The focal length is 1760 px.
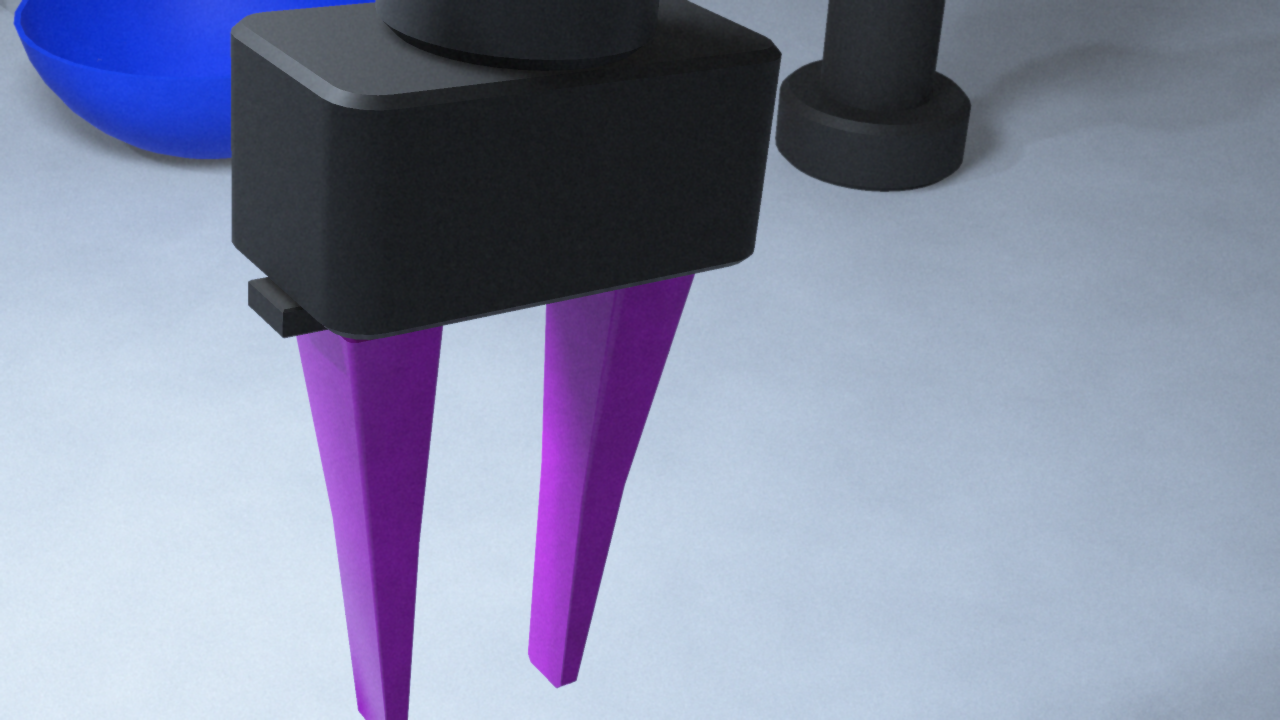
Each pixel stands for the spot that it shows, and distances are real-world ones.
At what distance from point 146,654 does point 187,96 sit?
317 millimetres

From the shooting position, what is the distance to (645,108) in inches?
12.91

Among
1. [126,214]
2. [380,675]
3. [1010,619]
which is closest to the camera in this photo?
[380,675]

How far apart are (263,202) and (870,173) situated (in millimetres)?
548

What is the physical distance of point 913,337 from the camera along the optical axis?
0.73 m

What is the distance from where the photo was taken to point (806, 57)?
0.99 metres

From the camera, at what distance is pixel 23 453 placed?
0.63 metres

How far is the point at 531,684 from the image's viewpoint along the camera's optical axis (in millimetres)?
540

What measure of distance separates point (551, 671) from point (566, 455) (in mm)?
58

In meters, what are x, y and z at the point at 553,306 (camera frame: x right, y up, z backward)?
(-0.019, 0.012, -0.383)

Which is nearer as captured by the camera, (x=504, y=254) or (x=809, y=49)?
(x=504, y=254)

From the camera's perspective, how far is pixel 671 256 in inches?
13.70

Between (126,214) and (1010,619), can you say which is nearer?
(1010,619)

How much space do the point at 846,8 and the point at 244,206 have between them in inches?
21.31

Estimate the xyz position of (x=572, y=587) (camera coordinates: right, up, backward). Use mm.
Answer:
(-15, -52, -400)

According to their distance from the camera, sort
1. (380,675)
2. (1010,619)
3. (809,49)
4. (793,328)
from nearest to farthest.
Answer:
(380,675) → (1010,619) → (793,328) → (809,49)

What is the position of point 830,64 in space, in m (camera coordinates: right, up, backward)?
(0.092, 0.142, -0.849)

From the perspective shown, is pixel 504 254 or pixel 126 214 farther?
pixel 126 214

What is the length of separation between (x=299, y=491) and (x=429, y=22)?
1.101 ft

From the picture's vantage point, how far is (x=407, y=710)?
1.267 ft

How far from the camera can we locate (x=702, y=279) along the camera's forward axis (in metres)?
0.77

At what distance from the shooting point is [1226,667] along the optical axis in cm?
56.2

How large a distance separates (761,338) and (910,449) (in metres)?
0.09
